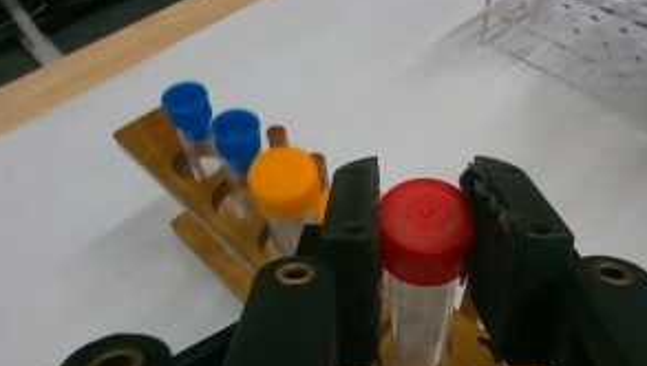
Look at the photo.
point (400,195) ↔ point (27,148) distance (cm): 35.5
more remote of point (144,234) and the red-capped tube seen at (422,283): point (144,234)
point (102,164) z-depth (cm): 34.3
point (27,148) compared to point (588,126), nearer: point (588,126)
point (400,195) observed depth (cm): 8.9
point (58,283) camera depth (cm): 28.5
